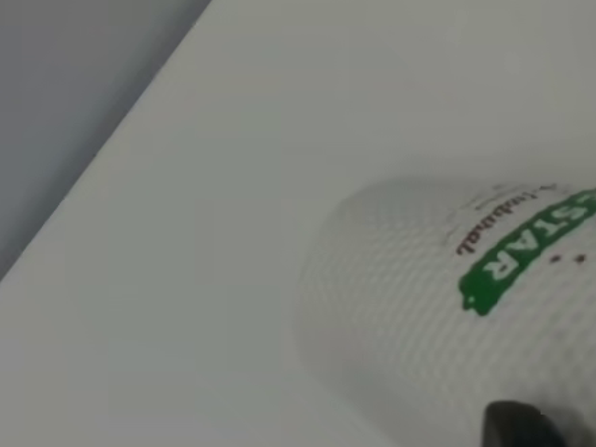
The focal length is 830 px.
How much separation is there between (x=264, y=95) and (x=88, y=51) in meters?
0.083

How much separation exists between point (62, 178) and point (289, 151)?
142 mm

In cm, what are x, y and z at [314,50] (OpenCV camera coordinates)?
(0.5, -5.9, 28.6)

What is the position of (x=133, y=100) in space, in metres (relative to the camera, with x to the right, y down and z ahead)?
(-0.072, -0.053, 0.364)

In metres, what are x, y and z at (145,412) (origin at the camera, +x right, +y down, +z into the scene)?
(-0.059, 0.073, 0.316)

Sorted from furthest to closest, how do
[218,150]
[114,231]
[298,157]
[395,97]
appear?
[114,231]
[218,150]
[298,157]
[395,97]

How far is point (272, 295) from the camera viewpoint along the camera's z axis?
0.926 feet

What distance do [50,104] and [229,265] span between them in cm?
10.8

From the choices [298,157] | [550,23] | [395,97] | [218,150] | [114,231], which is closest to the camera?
[550,23]

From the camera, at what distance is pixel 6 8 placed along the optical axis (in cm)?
30.4

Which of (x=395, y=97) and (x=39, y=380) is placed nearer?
(x=395, y=97)

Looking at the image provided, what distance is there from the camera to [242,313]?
0.951 feet

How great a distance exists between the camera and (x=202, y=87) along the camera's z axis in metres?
0.321

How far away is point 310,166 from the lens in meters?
0.280

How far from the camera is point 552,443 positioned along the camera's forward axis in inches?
4.26

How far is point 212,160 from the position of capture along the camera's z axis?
1.023 feet

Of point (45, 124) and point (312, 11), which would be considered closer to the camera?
point (312, 11)

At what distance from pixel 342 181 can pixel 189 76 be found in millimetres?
92

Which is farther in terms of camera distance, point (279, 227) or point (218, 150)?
point (218, 150)

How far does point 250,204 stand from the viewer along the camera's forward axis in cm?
29.5

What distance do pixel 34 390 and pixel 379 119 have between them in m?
0.206

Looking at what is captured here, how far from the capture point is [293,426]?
0.881ft

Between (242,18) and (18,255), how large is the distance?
0.173 metres
